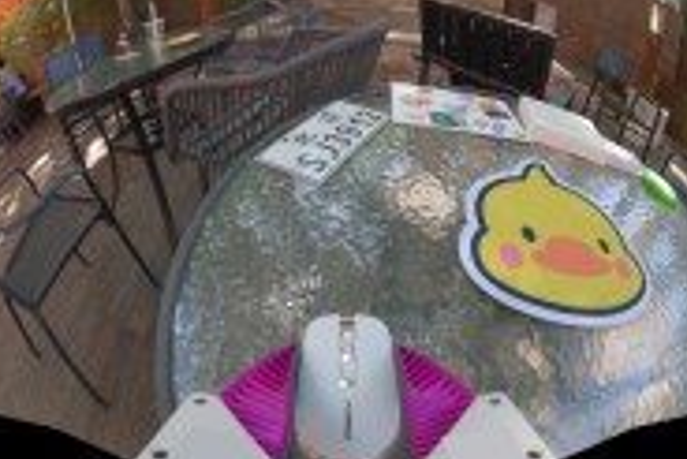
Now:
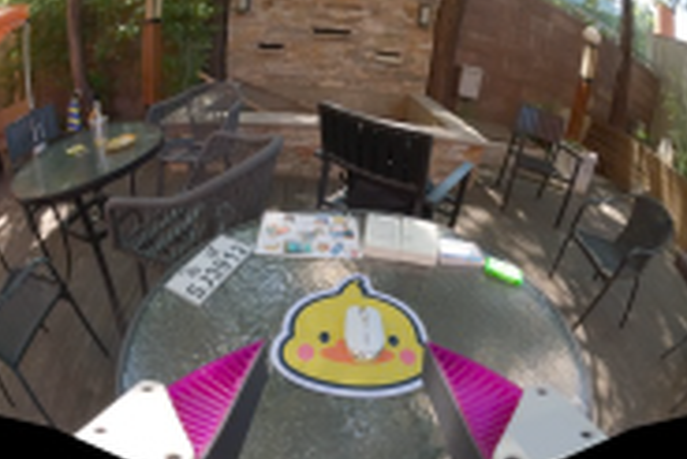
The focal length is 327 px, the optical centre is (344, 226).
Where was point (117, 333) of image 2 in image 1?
[170, 256]
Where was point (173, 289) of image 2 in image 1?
[272, 161]
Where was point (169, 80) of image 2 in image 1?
[229, 4]
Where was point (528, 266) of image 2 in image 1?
hidden
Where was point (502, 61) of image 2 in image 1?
[574, 4]
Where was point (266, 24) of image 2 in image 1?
out of view
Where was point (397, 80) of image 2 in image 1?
hidden
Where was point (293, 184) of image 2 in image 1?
hidden
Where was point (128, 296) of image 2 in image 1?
[186, 218]
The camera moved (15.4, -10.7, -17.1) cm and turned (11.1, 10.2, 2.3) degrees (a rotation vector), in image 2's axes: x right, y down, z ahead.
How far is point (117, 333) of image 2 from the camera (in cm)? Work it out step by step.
Same point in image 1: (170, 256)
Lens distortion: too large to triangulate
Estimated depth ≈ 113.7 cm
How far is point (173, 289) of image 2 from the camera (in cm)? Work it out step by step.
Same point in image 1: (272, 161)
Lens distortion: too large to triangulate
Estimated depth ≈ 50.1 cm
